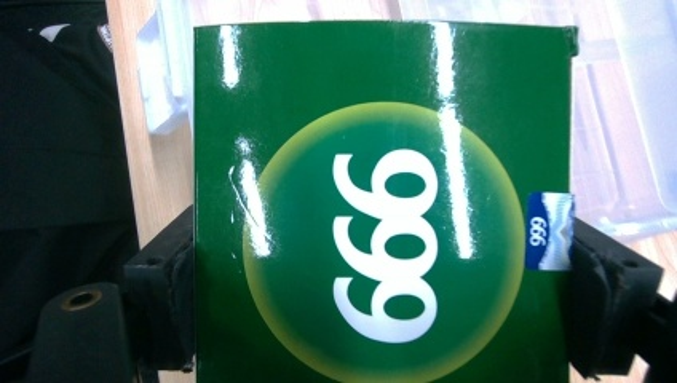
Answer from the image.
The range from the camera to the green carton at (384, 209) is 7.0 cm.
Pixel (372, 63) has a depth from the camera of 6.9 cm.
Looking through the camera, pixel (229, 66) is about 6.9 cm away.
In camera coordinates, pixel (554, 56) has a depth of 7.0 cm.
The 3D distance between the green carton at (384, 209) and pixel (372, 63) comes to 2.9 cm.
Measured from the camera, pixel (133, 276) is 6.4 cm away.
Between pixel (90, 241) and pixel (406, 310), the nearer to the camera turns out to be pixel (406, 310).
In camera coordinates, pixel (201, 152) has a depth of 7.0 cm.
